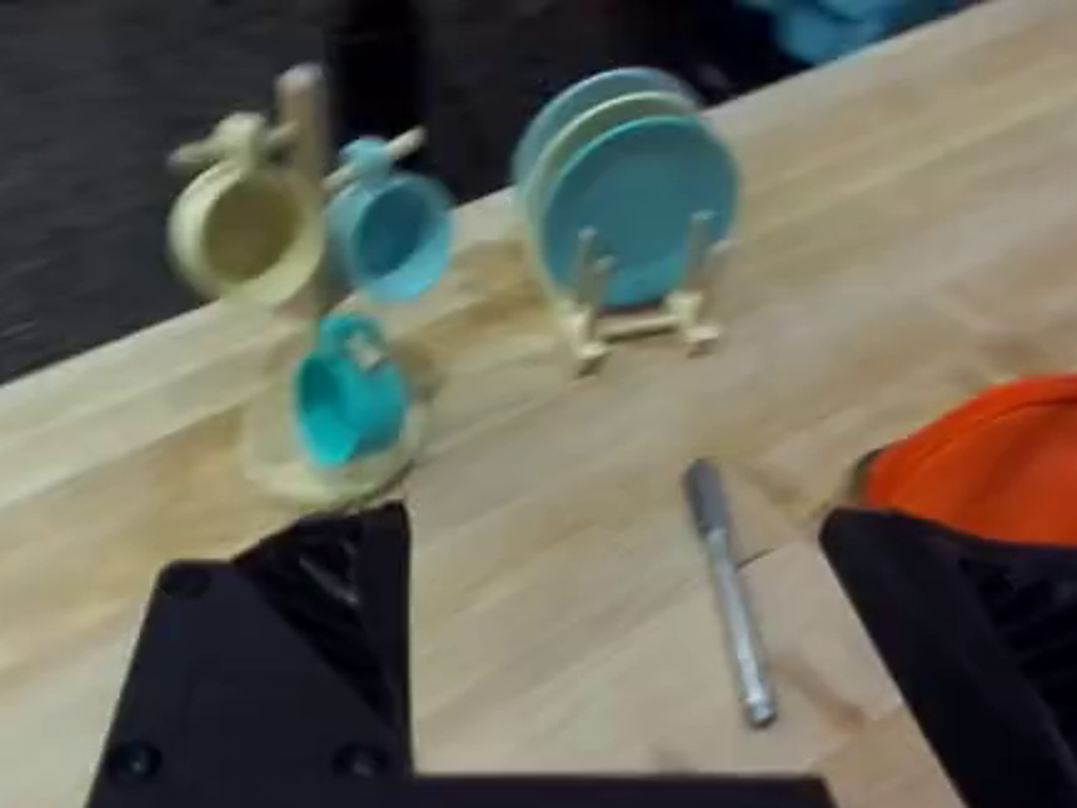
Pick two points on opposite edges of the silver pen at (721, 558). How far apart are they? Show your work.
Real size ~ 13.9 cm
Edge pixels: (697, 460), (763, 726)
Apparent size = sqrt((763 - 697)**2 + (726 - 460)**2) = 274 px
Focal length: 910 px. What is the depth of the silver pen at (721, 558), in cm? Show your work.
Depth = focal length * real size / apparent size = 910 * 13.9 / 274 = 46.2 cm
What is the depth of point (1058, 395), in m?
0.39
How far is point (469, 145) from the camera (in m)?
2.13
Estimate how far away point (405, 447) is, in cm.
49.1
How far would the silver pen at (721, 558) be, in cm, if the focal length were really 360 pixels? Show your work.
Depth = focal length * real size / apparent size = 360 * 13.9 / 274 = 18.3 cm
